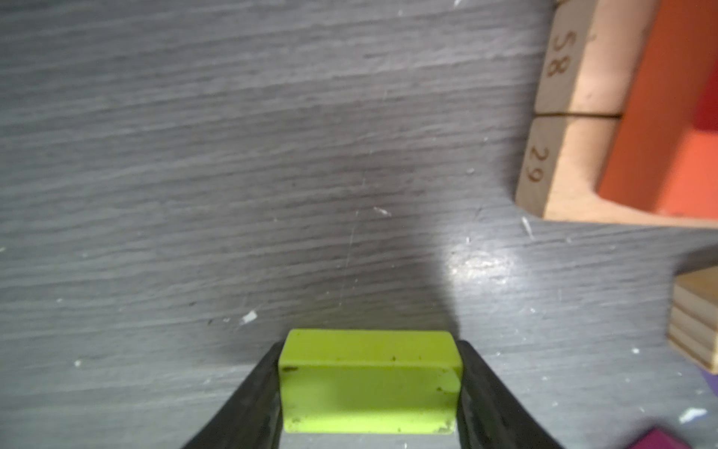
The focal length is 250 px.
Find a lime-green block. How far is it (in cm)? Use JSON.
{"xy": [360, 381], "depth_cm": 8.2}
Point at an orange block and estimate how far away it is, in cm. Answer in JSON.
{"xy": [662, 162], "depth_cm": 5.1}
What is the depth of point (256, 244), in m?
0.084
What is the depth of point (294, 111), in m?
0.072
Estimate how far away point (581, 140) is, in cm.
6.1
